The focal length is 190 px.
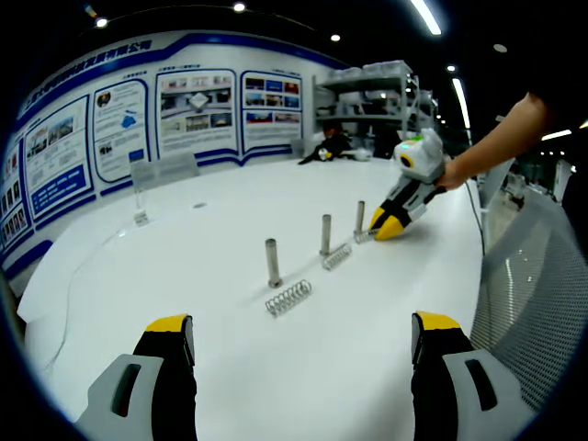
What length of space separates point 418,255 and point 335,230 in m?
0.152

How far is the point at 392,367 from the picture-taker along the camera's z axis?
117 millimetres

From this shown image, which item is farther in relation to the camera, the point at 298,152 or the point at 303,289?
the point at 298,152

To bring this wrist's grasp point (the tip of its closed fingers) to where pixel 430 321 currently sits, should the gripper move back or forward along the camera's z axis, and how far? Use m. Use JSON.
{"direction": "back", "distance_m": 0.037}

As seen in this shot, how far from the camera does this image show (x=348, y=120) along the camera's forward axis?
102.07 inches

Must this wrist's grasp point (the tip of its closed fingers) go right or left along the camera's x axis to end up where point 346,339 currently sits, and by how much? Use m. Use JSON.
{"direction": "right", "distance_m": 0.039}

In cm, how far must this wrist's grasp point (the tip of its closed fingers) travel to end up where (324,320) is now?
7.1

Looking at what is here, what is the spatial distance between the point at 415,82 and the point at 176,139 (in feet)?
10.188

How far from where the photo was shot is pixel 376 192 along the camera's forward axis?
56.5cm

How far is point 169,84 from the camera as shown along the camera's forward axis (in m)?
1.306

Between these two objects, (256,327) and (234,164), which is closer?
(256,327)

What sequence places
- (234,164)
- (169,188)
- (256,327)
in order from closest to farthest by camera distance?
(256,327) < (169,188) < (234,164)

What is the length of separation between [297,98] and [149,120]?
78.54 inches

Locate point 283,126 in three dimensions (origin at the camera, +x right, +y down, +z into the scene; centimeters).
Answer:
(-22.7, -136.1, 244.0)

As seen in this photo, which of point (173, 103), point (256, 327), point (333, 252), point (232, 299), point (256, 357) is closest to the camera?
point (256, 357)

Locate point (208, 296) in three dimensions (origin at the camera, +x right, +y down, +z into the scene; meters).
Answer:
(-0.107, 0.083, 0.199)

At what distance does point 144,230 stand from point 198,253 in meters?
0.223

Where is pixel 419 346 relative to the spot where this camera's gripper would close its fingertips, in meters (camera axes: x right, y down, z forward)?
(0.053, 0.000, -0.049)

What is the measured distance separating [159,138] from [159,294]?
209.0cm

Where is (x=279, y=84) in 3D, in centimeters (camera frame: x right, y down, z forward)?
(-27.4, -190.7, 214.9)

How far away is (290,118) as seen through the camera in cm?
246.5

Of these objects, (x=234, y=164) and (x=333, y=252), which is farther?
(x=234, y=164)

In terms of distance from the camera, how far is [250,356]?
135 mm

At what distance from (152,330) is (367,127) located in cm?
378.0

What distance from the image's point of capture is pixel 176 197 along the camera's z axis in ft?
1.928

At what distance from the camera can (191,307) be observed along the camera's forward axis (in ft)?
0.593

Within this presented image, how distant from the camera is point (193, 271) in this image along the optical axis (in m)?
0.238
